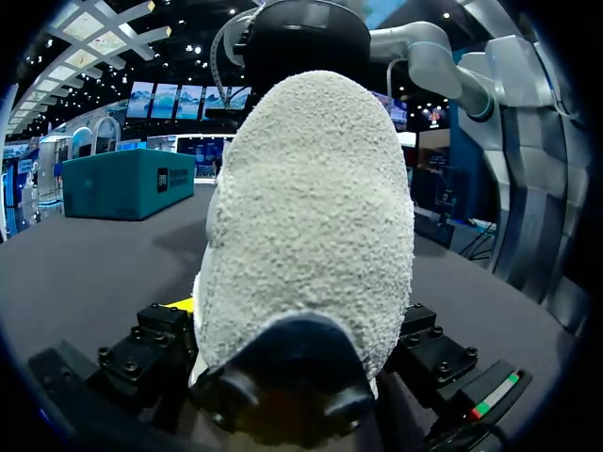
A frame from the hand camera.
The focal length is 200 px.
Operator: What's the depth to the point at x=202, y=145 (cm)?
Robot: 484.3 centimeters
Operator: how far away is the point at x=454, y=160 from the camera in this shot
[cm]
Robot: 167.6 centimeters
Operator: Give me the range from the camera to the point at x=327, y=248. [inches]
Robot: 1.9 inches
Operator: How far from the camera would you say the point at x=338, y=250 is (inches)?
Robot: 1.9 inches
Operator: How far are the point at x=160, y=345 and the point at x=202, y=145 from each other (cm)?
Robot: 589.8 centimeters
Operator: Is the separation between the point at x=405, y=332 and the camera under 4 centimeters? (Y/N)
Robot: N
